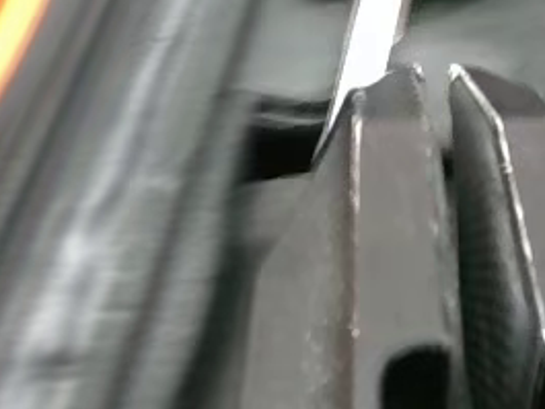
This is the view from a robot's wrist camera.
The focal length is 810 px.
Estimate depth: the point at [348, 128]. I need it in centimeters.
7.9 centimeters.
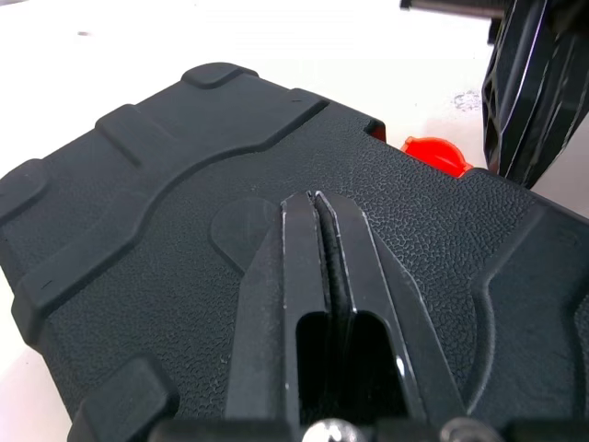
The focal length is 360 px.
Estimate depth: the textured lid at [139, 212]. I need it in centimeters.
12.7 centimeters.
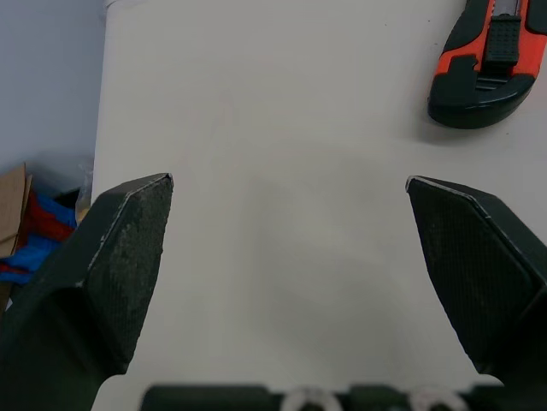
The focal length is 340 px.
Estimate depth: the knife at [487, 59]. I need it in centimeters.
13.3 centimeters.
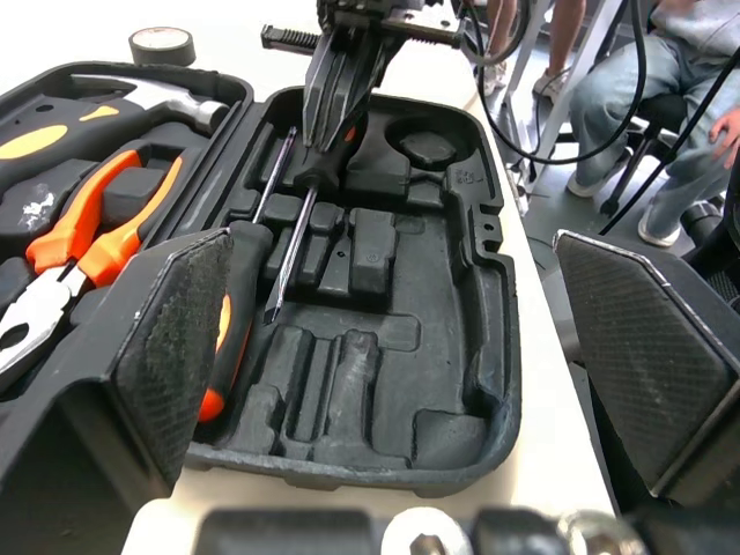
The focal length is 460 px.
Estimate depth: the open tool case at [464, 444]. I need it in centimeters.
15.5 centimeters.
